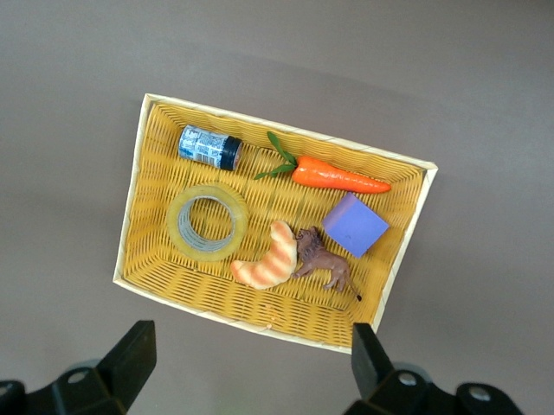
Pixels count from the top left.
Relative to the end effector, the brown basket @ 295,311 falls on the right.
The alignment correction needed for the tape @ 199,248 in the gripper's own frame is 10.2 cm left and 3.6 cm down.
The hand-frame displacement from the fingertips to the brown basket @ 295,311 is 3.9 cm right, 13.9 cm down and 33.7 cm forward.
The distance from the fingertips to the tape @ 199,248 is 34.1 cm.
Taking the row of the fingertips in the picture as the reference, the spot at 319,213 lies above it.
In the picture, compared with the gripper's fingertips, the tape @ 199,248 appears higher.
